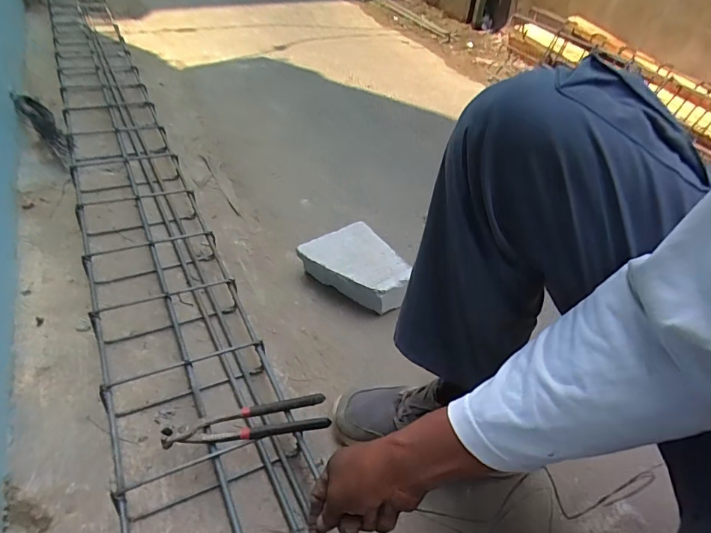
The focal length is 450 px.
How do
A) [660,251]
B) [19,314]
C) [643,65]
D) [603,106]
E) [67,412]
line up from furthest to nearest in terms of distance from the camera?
[643,65]
[19,314]
[67,412]
[603,106]
[660,251]

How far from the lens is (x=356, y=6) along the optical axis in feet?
7.59

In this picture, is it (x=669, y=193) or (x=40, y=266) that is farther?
(x=40, y=266)

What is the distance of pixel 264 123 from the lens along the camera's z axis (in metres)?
1.46

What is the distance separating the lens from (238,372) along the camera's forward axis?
761 millimetres

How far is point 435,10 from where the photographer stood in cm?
224.5

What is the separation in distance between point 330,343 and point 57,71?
138.5cm

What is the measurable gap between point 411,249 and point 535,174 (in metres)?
0.63

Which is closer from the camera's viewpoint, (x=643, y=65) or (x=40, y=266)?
(x=40, y=266)

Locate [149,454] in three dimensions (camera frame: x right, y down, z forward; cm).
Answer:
(-29.3, 26.8, 64.4)

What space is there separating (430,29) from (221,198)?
5.303 feet

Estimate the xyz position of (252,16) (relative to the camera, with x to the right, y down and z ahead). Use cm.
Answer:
(-53.0, -128.0, 232.3)

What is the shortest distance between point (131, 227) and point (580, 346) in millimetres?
976

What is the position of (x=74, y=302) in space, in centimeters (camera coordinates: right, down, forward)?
(-51.7, 6.7, 83.3)

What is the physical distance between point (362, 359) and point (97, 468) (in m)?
0.42

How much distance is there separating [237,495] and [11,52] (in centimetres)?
157.6

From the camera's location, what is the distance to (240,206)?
1112 mm

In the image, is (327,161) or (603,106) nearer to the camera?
(603,106)

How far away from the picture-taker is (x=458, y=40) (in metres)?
2.08

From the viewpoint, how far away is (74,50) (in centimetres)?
162.3

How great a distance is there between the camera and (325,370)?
2.559 ft

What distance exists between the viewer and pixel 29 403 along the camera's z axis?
2.212ft

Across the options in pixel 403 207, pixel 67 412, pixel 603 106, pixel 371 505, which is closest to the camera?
pixel 603 106
